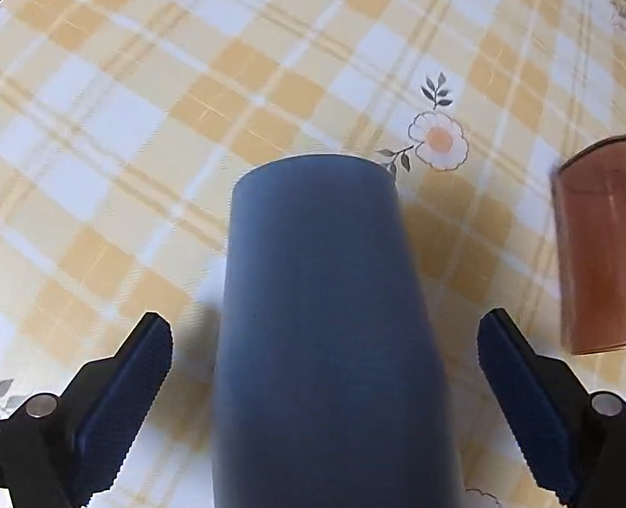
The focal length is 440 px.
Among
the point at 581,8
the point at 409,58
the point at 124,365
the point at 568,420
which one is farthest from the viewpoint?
the point at 581,8

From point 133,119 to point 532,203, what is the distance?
187 millimetres

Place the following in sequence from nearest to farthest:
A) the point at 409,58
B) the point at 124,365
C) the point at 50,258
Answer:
1. the point at 124,365
2. the point at 50,258
3. the point at 409,58

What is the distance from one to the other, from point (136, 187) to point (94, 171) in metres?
0.019

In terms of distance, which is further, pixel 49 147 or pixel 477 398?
pixel 477 398

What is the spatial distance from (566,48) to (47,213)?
1.023ft

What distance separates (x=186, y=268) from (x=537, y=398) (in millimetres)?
120

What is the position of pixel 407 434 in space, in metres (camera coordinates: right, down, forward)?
(0.020, 0.041, 0.092)

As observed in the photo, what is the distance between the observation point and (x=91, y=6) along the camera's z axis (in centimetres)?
16.5

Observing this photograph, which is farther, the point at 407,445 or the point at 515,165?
the point at 515,165

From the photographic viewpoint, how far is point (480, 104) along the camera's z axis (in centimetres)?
20.5

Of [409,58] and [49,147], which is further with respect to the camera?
[409,58]

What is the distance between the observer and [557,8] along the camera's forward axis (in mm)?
249

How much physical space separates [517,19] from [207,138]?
0.690ft

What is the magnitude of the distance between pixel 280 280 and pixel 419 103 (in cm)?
13.0

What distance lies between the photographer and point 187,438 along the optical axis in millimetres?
143

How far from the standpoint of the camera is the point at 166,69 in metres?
0.168

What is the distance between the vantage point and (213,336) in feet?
0.501

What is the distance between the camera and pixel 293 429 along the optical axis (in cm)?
9.0

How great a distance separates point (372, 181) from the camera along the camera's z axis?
4.79 inches

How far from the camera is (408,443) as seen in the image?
91 mm

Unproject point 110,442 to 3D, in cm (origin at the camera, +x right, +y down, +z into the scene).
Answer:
(-4.2, 4.1, 8.1)

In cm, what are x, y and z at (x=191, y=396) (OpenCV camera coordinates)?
(-4.2, 5.1, 14.6)
